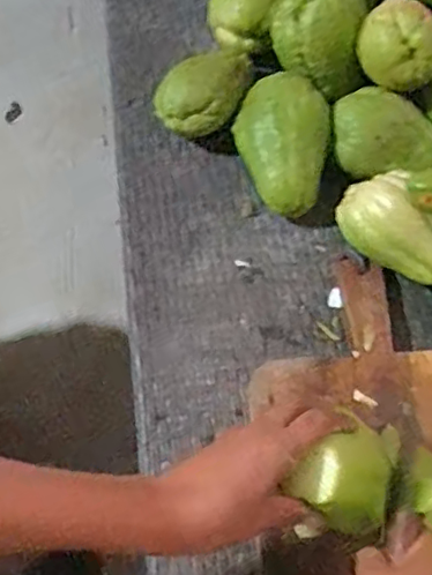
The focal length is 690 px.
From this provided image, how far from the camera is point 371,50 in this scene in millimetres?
645

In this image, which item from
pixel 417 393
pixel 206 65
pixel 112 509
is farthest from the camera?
pixel 206 65

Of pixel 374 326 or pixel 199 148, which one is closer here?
pixel 374 326

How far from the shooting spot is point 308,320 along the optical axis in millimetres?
670

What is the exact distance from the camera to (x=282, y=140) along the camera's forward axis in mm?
668

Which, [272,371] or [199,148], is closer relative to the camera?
[272,371]

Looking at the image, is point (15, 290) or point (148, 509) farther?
point (15, 290)

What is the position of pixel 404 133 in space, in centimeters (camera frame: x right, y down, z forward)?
(18.0, -14.7, 65.7)

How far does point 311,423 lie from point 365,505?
0.073 m

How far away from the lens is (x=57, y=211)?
1.580 meters

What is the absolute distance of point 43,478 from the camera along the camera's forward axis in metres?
0.395

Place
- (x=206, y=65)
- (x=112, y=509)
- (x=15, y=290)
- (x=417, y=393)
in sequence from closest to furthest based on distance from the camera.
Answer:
(x=112, y=509), (x=417, y=393), (x=206, y=65), (x=15, y=290)

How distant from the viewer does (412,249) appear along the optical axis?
0.642 metres

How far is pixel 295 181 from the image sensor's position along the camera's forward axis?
67.1 centimetres

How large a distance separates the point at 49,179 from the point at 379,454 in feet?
4.113

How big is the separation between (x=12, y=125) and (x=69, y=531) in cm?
138.5

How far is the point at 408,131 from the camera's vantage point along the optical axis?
0.655 metres

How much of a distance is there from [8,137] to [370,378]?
1.250m

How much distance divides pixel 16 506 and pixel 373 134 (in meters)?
0.468

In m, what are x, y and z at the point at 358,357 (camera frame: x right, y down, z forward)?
(0.131, 0.064, 0.629)

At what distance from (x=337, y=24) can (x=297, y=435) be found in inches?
16.30

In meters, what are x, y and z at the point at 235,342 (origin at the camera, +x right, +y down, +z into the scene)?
(0.018, 0.053, 0.660)

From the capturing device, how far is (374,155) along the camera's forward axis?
0.674m
